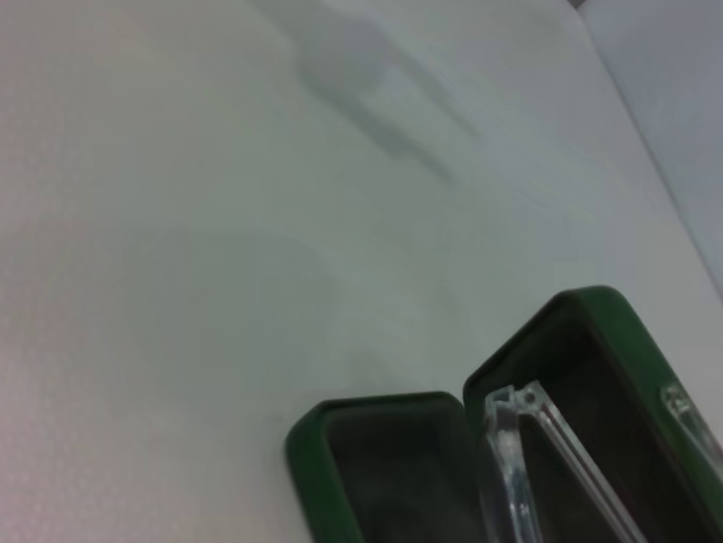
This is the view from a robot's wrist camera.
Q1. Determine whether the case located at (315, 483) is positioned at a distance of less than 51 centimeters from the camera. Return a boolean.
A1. True

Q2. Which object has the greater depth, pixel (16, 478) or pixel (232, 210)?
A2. Pixel (232, 210)

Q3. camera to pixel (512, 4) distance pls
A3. 60.3 centimeters

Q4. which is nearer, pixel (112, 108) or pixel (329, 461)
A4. Pixel (329, 461)

